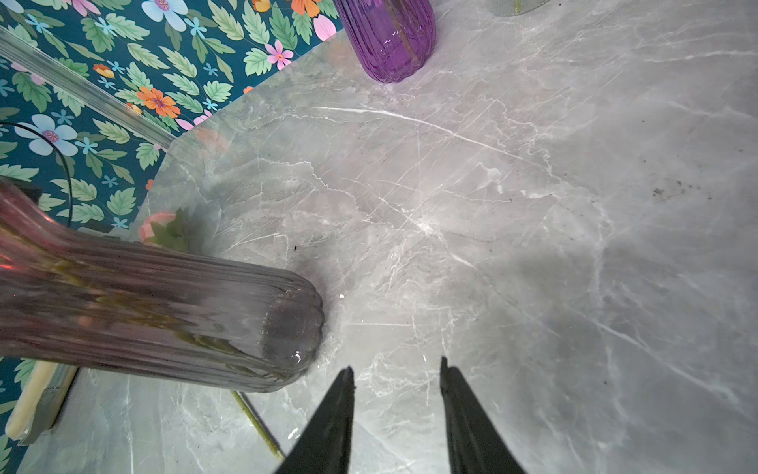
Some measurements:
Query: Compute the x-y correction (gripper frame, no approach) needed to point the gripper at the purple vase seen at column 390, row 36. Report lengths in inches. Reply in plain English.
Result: The in-plane displacement from the gripper axis to the purple vase seen at column 390, row 36 amounts to 0.1in to the left and 5.3in up.
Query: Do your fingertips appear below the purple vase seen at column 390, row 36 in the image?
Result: Yes.
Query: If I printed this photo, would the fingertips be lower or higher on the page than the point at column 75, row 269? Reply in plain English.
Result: The fingertips are lower in the photo.
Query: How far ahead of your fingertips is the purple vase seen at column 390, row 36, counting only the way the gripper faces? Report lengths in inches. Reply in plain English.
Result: The approach depth from the fingertips to the purple vase seen at column 390, row 36 is about 12.4in.
